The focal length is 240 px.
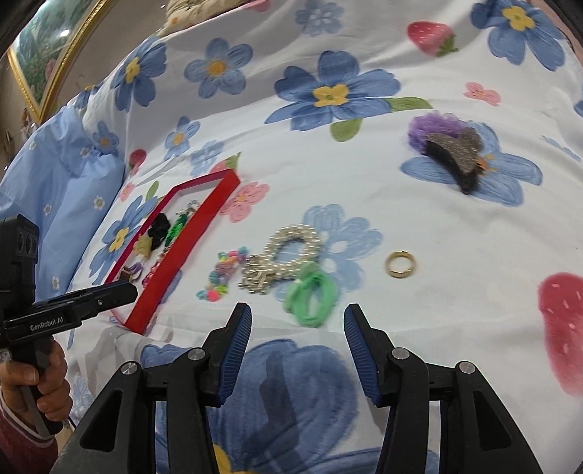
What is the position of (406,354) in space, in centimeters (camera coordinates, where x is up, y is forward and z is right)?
(-4.3, 7.2, 4.2)

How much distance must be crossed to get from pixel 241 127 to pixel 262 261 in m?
0.39

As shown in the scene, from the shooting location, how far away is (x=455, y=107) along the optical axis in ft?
0.92

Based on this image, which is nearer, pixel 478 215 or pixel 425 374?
pixel 425 374

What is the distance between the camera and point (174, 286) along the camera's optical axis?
0.27 metres

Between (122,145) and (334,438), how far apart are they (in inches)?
37.70

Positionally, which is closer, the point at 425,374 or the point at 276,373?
the point at 425,374

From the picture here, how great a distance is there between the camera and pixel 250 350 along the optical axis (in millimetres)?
154

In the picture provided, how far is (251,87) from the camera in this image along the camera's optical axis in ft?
1.58

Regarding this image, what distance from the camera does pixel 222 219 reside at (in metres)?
0.33

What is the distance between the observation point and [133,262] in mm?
387

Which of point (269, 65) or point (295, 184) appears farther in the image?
point (269, 65)

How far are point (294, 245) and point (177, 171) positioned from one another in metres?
0.47

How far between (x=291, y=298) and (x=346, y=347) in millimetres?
62

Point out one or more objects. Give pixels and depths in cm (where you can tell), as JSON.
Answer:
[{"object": "light blue pillow", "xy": [55, 175]}, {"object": "gold ring", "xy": [400, 264]}, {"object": "purple hair clip", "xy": [449, 144], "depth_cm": 19.8}, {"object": "red-rimmed tray", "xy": [198, 233], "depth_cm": 31.7}, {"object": "green hair tie", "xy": [312, 295]}, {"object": "colourful bead bracelet", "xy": [223, 274]}]

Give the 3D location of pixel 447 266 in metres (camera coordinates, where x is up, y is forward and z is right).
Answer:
(-0.021, 0.153, 0.119)

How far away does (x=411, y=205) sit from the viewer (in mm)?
201

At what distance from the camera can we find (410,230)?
18.8cm
